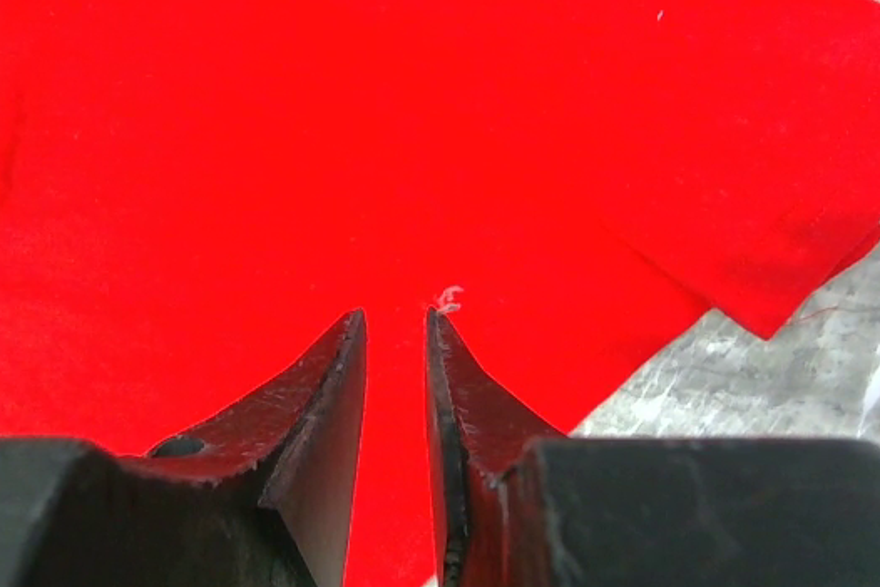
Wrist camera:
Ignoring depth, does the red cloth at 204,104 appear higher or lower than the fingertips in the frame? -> Higher.
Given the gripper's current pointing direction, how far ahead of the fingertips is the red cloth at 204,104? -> 10.5 cm forward.
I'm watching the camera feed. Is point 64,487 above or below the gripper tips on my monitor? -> Below.
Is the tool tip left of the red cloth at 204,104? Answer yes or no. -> no
